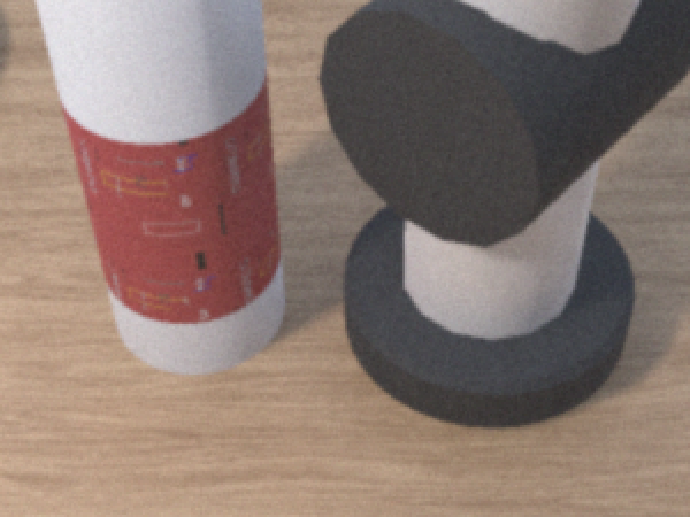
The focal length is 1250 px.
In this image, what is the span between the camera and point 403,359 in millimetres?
574

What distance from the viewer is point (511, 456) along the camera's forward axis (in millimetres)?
579

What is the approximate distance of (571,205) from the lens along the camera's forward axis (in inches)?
20.89

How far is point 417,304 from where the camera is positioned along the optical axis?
59.3 cm

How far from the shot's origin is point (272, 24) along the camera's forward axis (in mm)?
794

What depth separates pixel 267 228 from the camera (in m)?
0.573

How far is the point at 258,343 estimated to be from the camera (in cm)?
61.6

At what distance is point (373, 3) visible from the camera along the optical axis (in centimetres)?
46.6

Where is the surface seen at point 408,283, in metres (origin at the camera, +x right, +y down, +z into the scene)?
(0.030, 0.012, 0.596)

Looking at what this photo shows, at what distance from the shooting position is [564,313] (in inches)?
23.22

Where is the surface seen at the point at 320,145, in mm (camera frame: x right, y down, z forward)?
(-14, -64, 719)
